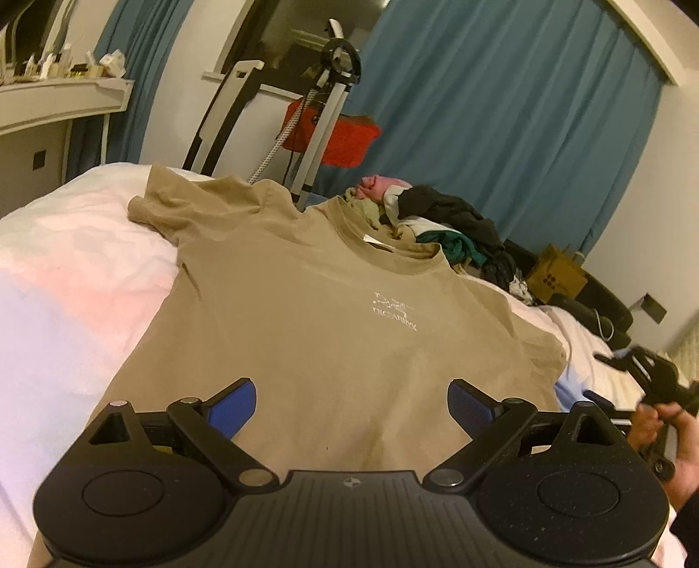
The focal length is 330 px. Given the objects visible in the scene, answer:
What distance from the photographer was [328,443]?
0.20 m

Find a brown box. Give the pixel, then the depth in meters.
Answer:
[557, 273], 1.486 meters

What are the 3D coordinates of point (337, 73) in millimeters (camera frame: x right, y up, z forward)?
(-45, 665, 771)

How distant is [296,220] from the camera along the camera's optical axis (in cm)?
42.6

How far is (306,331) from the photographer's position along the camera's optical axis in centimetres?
27.9

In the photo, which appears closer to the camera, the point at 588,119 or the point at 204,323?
the point at 204,323

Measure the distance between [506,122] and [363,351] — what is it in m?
1.57

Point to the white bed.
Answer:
(66, 284)

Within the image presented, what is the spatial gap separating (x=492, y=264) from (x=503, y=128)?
2.424 ft

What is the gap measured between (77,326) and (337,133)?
1.07 meters

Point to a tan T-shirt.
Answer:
[315, 323]

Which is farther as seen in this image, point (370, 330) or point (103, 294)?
point (370, 330)

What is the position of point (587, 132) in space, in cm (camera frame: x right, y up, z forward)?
(132.3, 97.1, 129.1)

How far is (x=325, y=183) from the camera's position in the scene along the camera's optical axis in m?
1.42

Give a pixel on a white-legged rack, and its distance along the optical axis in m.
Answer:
(323, 114), 0.844 m

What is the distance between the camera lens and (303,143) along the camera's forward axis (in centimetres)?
99.1

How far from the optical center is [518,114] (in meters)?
1.27

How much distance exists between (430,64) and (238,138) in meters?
0.96

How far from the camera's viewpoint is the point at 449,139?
1359mm

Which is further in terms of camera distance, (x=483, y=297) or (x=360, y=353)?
(x=483, y=297)

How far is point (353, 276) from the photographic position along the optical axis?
409 mm
